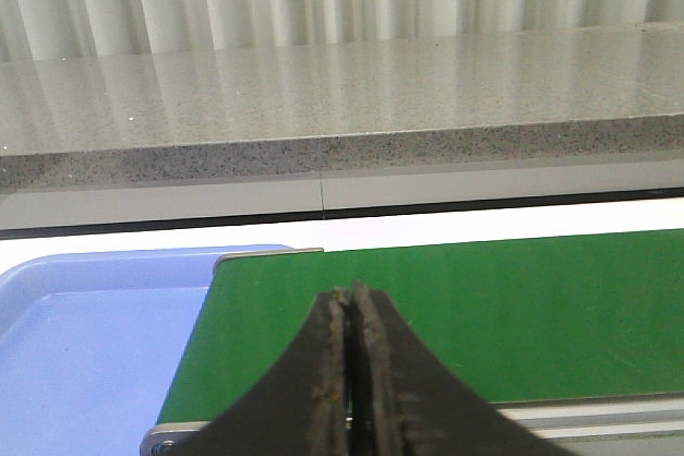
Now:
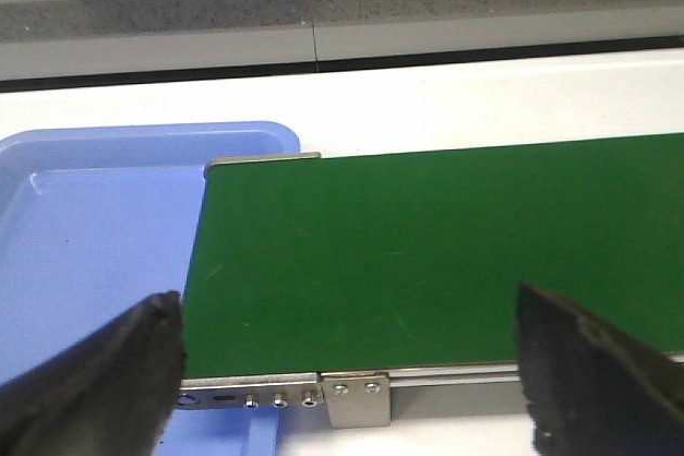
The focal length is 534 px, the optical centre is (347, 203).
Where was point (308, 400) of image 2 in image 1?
hidden
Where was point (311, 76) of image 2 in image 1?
[318, 221]
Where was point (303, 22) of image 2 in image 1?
[313, 171]
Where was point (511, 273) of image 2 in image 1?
[512, 332]
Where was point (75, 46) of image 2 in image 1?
[109, 194]
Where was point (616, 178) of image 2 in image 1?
[605, 260]
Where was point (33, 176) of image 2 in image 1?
[44, 298]
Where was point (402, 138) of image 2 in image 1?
hidden
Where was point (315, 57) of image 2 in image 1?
[322, 206]
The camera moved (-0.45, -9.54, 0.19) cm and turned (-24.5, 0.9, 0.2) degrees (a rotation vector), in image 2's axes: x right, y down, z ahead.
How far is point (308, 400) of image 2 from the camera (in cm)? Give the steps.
Match in image 1: hidden, so can't triangulate
Estimated depth ≈ 26.3 cm
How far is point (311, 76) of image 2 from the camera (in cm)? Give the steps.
Match in image 1: (318, 221)
Lens distortion: small
With the camera's turn undone = (318, 221) rotated by (24.5, -0.9, -0.2) degrees = (306, -19)
Shift in y = -19 − 76 = -95 px
Pixels from centre = -19 − 203 = -222 px
Depth = (focal length × move down − pixels from centre × move ahead) ÷ shift = (534 × (-9.54) − (-222) × 0.19) ÷ (-95) = (-5094.36 − (-42.18)) ÷ (-95) = -5052.18 ÷ (-95) = 53.2 cm
